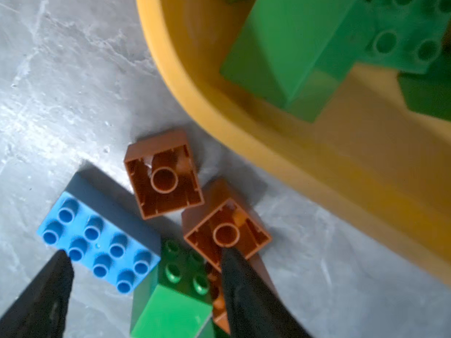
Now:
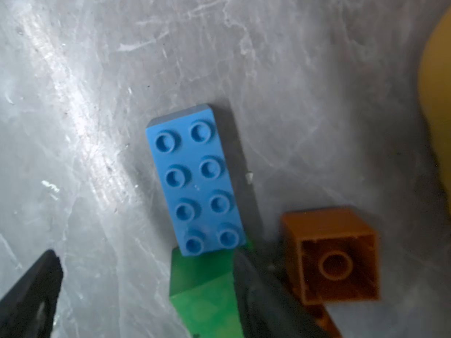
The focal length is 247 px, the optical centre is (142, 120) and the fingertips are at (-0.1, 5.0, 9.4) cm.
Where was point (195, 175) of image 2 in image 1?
[87, 241]
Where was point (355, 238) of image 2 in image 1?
[221, 210]
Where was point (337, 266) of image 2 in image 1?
[228, 234]
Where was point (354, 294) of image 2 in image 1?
[254, 245]
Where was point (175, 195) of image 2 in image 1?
[87, 261]
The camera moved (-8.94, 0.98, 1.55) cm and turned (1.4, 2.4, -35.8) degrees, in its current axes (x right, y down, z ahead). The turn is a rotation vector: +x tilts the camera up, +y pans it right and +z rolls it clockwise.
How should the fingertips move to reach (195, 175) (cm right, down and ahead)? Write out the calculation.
Match in image 1: (87, 241)
Lens distortion: small
Corrected for the turn = (87, 241) rotated by (-1.4, -2.4, 35.8) degrees = (12, 190)
Shift in x = 12 − 195 = -183 px
Pixels from centre = 12 − 142 = -130 px
Depth = (focal length × move right − pixels from centre × move ahead) ÷ shift = (247 × (-8.94) − (-130) × 1.55) ÷ (-183) = (-2208.18 − (-201.5)) ÷ (-183) = -2006.68 ÷ (-183) = 11.0 cm
Right of the camera ≈ 2.4 cm
Down from the camera ≈ 2.3 cm
Offset = (right, down, depth) − fingertips = (2.4, 2.3, 11.0) − (-0.1, 5.0, 9.4) = (2.5, -2.7, 1.6) cm
Would closing now pinch that exact spot? no
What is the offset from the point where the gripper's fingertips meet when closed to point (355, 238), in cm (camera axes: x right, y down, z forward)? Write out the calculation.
Match in image 1: (221, 210)
Lens distortion: small
Corrected for the turn = (221, 210) rotated by (-1.4, -2.4, 35.8) degrees = (142, 242)
Shift in x = 142 − 355 = -213 px
Pixels from centre = 142 − 142 = 0 px
Depth = (focal length × move right − pixels from centre × move ahead) ÷ shift = (247 × (-8.94) − 0 × 1.55) ÷ (-213) = (-2208.18 − 0) ÷ (-213) = -2208.18 ÷ (-213) = 10.4 cm
Right of the camera ≈ 9.0 cm
Down from the camera ≈ 4.7 cm
Offset = (right, down, depth) − fingertips = (9.0, 4.7, 10.4) − (-0.1, 5.0, 9.4) = (9.1, -0.3, 1.0) cm
Would closing now pinch that exact spot? no
